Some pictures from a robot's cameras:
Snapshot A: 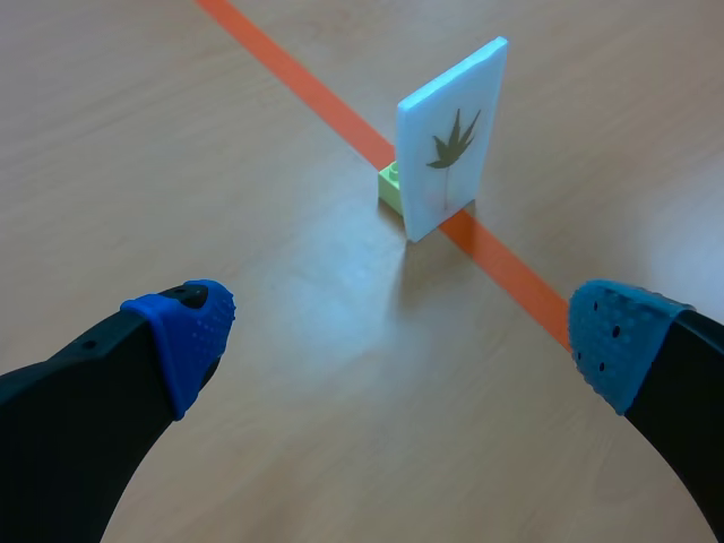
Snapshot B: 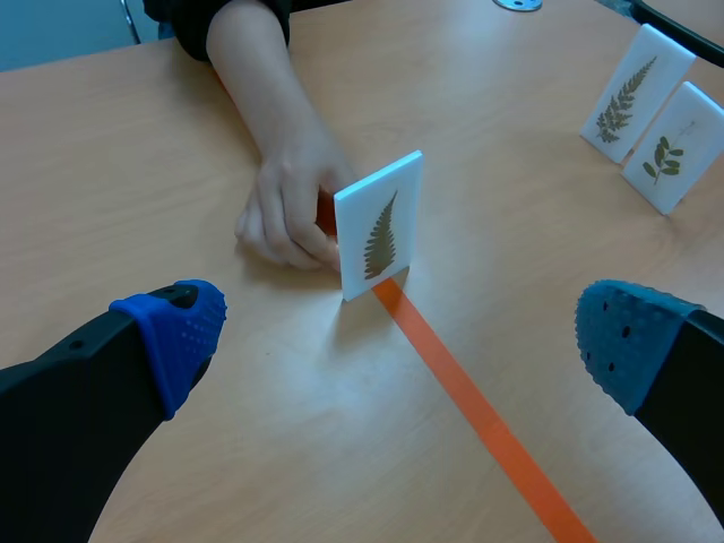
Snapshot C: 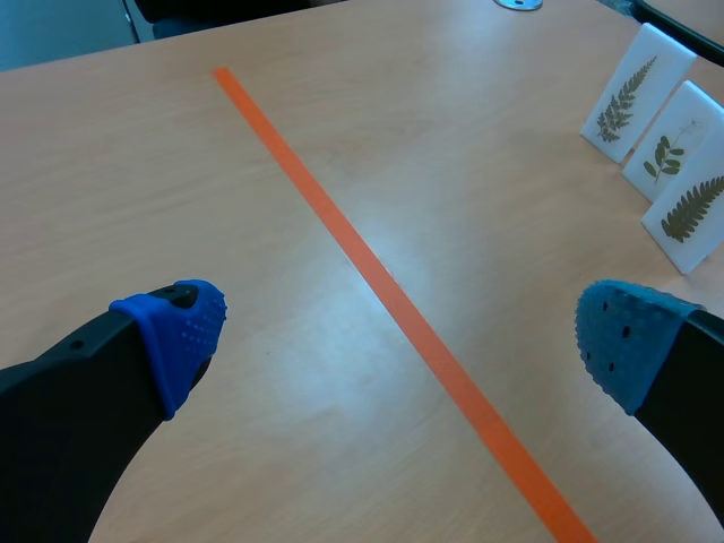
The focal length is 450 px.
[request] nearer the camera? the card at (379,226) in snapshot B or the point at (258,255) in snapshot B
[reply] The card at (379,226) in snapshot B is closer to the camera.
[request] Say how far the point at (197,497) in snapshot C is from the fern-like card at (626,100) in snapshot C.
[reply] approx 46.9 cm
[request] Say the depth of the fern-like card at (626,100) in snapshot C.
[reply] Roughly 40.5 cm from the viewpoint.
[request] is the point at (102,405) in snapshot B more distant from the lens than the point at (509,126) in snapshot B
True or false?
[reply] false
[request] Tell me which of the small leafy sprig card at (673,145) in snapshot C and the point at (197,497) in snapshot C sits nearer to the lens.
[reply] Closer: the point at (197,497) in snapshot C
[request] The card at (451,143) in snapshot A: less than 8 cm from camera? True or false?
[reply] false
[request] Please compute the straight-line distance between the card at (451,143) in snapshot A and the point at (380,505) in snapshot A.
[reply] Approximately 15.3 cm.
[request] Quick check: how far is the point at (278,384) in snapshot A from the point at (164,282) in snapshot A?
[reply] It comes to 8.0 cm.
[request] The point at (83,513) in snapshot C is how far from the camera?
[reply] Roughly 7.0 cm from the viewpoint.
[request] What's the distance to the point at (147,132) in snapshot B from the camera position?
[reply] Close to 42.0 cm.
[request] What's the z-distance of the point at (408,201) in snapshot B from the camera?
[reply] Depth: 28.7 cm.
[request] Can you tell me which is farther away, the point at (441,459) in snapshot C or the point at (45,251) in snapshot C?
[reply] That would be the point at (45,251) in snapshot C.
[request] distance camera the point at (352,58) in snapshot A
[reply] I'd say 29.6 cm.
